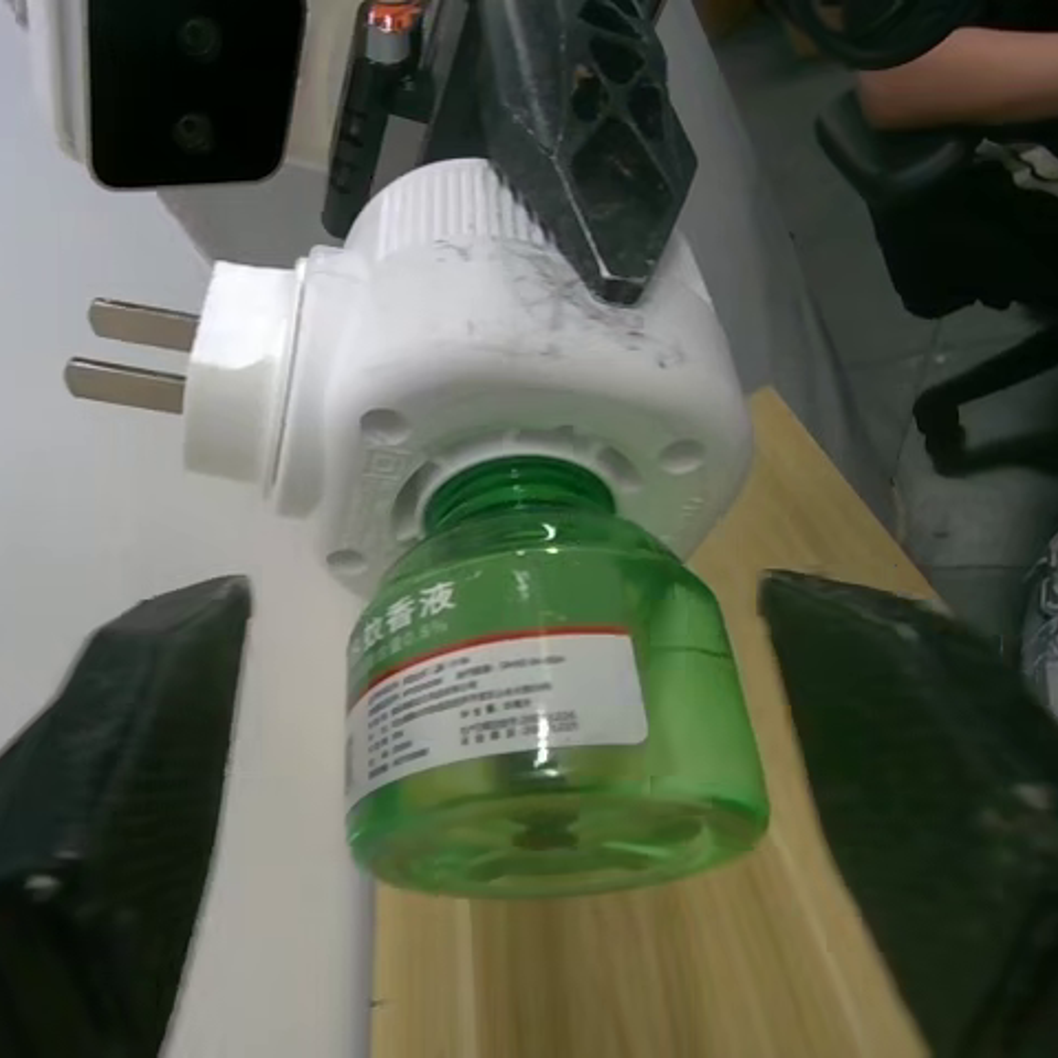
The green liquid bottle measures 1.6 inches across.
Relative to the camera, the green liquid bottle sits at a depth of 3.1 inches.
